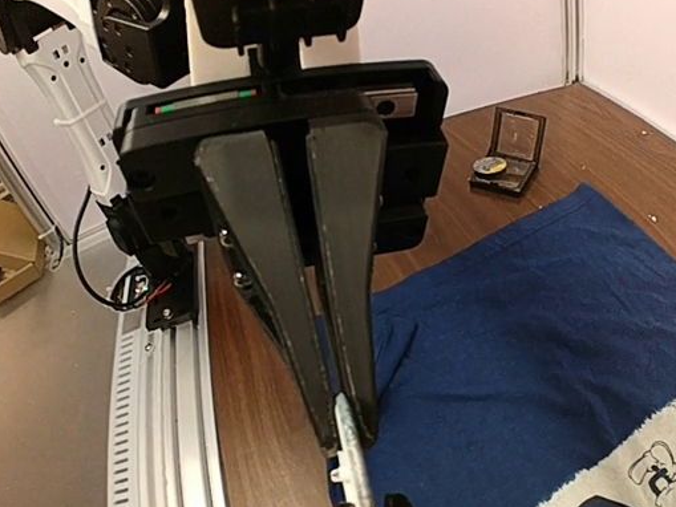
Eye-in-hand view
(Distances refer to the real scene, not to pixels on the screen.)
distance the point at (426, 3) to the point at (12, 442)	85.4 cm
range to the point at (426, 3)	63.1 cm
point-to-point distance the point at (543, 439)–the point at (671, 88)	58.1 cm
